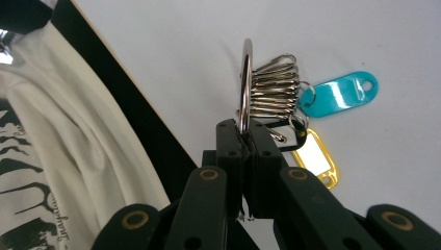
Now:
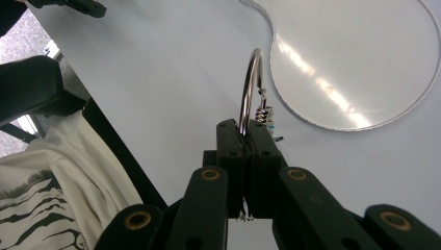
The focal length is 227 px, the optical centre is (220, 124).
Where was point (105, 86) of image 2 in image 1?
out of view
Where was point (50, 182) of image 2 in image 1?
[5, 115]
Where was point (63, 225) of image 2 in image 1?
[25, 177]
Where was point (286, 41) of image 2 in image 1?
out of view
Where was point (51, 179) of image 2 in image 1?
[7, 111]
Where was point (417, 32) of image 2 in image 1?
out of view
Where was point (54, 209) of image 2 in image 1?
[10, 154]
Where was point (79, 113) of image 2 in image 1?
[48, 22]
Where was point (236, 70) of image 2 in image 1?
out of view
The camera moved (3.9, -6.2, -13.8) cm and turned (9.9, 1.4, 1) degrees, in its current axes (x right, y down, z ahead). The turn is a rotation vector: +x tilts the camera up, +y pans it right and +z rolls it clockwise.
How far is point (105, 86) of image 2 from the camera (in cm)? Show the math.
Same point in image 1: out of view, so can't triangulate
Estimated depth: about 35.6 cm
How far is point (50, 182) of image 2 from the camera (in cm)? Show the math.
Same point in image 1: (5, 115)
Lens distortion: small
Without the rotation = (5, 115) rotated by (-9.9, -1.4, -1) degrees = (-8, 159)
Disparity in x = -8 - 50 = -58 px
Pixels from centre = -8 - 220 = -228 px
Depth = (focal length * move right - pixels from centre * move ahead) / disparity = (227 * 3.9 - (-228) * (-13.8)) / (-58) = (885.3 - 3146.4) / (-58) = -2261.1 / (-58) = 39.0 cm
